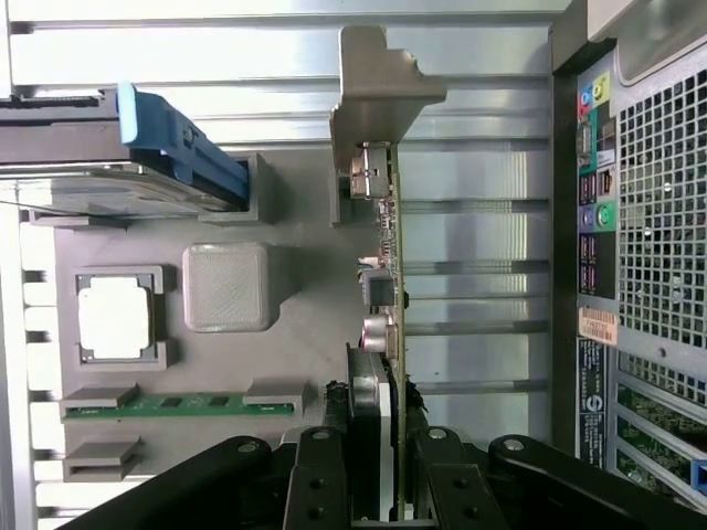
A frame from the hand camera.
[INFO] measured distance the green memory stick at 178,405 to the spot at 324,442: 19.5 centimeters
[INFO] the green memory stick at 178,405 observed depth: 26.4 centimeters
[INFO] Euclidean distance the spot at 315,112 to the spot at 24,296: 22.7 centimeters
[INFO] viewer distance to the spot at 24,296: 28.5 centimeters
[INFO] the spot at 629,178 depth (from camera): 21.7 centimeters
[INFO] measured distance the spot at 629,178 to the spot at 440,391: 16.6 centimeters
